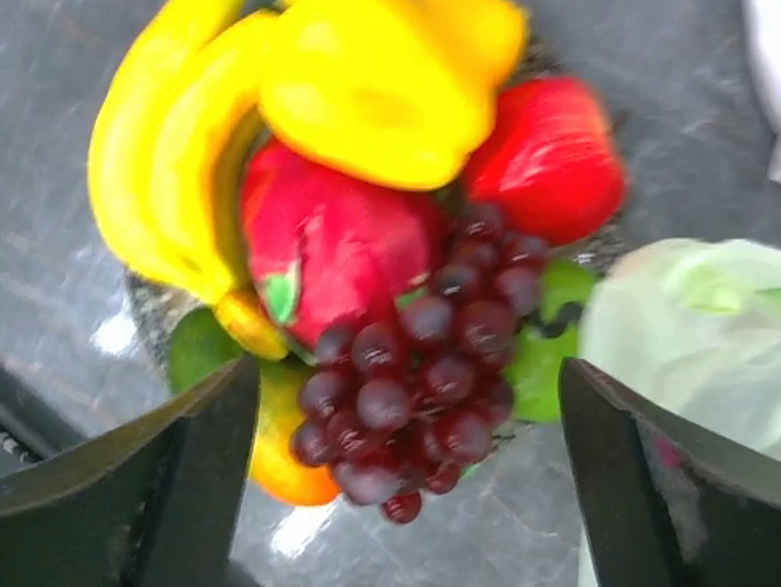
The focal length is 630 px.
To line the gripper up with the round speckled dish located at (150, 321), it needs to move fifteen centimetres left.
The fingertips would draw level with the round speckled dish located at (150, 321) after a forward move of thirteen centimetres.
